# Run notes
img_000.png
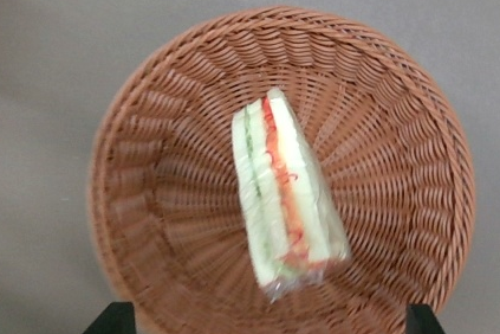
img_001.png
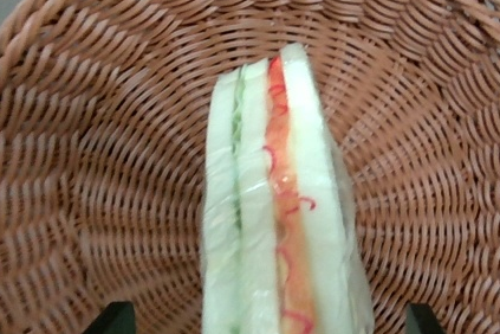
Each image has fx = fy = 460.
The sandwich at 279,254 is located 3 cm from the end effector's fingertips.
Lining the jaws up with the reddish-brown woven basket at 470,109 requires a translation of 9 cm right and 7 cm up.
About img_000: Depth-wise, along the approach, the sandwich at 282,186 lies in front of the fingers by 14 cm.
